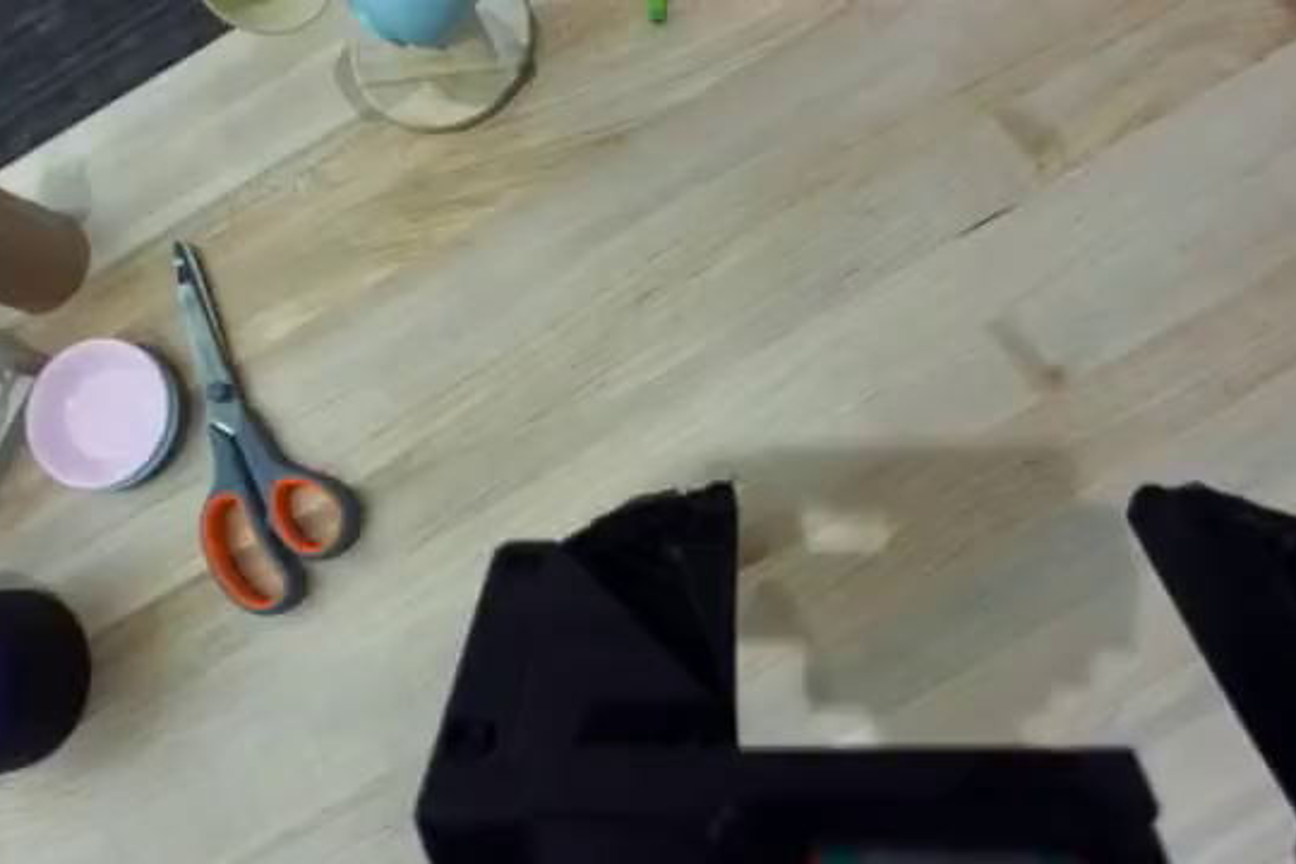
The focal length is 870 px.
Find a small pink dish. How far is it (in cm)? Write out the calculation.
Pixel: (102, 414)
Endpoints: (25, 414), (186, 414)
Size in pixels = 186 - 25 = 161 px
Physical size ~ 8.7 cm
Depth = focal length * physical size / size in pixels = 870 * 8.7 / 161 = 47.0 cm
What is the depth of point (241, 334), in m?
0.47
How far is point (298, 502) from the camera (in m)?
0.45
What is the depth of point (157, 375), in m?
0.46
